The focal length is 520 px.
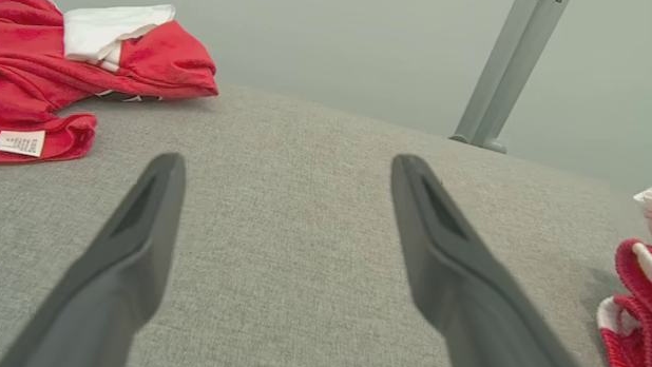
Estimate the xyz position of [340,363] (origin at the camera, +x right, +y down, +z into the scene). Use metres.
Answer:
(0.006, 0.079, 0.236)

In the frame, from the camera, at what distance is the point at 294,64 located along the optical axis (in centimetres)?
66.0

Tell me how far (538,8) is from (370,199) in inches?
16.80

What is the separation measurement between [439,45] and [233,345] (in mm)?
521

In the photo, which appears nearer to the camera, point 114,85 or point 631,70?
point 114,85

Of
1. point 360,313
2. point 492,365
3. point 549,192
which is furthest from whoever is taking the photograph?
point 549,192

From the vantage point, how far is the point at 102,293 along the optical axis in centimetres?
7.5

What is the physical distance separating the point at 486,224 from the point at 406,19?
35.4cm

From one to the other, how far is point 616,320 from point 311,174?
194 millimetres

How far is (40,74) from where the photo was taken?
0.302 metres

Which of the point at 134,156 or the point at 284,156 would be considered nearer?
the point at 134,156

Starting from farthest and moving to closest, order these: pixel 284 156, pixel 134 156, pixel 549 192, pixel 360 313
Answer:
pixel 549 192, pixel 284 156, pixel 134 156, pixel 360 313

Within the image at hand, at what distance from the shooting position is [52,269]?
0.227m

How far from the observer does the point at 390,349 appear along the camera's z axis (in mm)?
252

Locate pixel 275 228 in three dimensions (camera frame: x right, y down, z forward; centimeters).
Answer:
(-2.8, 2.5, 29.2)

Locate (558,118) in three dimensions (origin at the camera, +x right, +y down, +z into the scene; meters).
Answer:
(0.311, -0.089, 0.713)

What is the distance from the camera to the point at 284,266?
0.886ft

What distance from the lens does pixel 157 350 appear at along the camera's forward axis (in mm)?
213

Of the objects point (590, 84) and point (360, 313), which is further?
point (590, 84)

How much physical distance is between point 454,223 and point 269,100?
35.6 cm

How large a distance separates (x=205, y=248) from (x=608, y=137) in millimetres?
654

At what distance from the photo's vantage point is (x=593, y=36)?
0.657m

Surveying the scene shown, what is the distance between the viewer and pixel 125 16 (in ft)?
1.219
